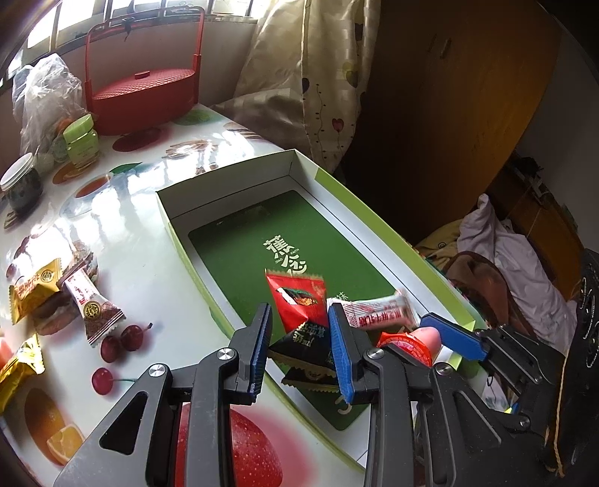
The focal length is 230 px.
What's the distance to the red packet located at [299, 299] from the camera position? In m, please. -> Depth: 0.116 metres.
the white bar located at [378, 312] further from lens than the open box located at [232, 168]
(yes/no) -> no
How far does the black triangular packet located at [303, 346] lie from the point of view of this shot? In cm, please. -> It's about 10.6 centimetres away.
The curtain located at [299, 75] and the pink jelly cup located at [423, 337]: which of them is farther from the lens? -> Farther: the curtain
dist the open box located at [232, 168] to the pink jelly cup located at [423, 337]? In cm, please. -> About 20.2 centimetres apart.
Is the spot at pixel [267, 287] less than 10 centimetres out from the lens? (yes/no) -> no
